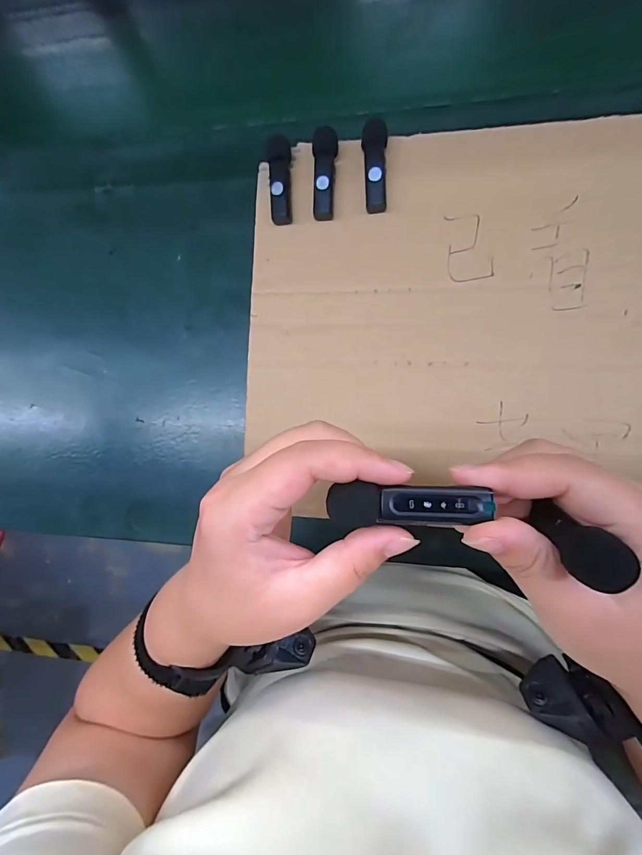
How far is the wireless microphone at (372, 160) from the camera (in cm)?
29.5
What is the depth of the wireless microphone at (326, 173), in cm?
30.2
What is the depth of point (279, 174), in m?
0.299
